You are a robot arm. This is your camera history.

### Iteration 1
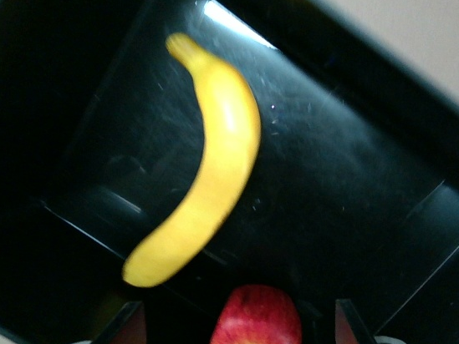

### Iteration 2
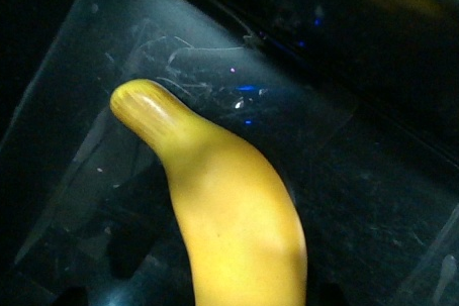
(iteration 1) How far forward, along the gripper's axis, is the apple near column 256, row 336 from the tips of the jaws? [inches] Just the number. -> 1.8
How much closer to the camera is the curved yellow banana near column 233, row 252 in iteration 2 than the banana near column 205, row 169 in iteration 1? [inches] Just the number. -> 3.9
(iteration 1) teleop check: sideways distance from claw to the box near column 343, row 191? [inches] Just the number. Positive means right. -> 2.8
